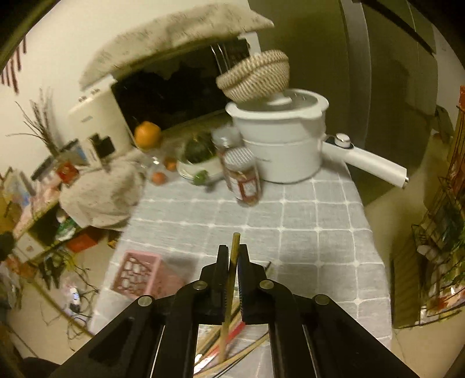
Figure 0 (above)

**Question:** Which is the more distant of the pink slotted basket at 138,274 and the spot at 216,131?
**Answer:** the spot at 216,131

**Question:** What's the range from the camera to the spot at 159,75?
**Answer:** 38.9 cm

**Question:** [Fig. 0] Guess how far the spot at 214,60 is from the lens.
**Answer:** 40.3 cm

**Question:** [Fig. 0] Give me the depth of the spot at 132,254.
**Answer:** 24.6 cm

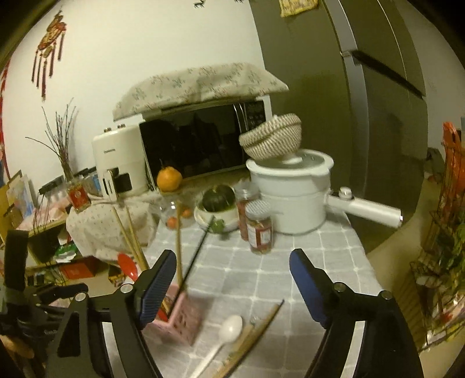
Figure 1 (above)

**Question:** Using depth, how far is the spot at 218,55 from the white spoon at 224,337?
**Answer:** 110.1 cm

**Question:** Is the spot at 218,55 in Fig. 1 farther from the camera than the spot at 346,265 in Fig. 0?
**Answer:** yes

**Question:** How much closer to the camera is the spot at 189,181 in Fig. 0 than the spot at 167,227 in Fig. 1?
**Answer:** 11.1 cm

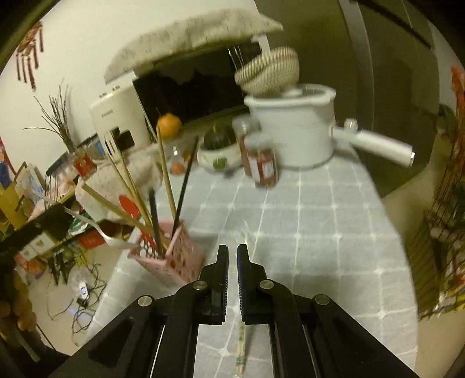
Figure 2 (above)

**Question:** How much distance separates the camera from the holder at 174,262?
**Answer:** 22.6 cm

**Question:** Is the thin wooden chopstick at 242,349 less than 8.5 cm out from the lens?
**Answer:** no

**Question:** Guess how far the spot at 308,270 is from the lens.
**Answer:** 24.2 cm

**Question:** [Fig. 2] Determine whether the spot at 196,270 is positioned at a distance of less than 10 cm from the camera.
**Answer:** no

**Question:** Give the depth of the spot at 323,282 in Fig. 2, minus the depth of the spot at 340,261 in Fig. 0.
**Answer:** -3.6 cm

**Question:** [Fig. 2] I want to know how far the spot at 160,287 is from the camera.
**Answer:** 28.2 cm

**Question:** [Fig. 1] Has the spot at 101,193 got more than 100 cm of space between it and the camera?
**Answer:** no

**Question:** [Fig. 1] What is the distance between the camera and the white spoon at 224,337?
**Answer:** 23.3 cm

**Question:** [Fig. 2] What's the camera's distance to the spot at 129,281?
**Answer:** 30.5 cm

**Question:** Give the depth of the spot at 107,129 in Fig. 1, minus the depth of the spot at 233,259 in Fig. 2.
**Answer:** 25.9 cm

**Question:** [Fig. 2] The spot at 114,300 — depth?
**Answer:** 27.3 cm

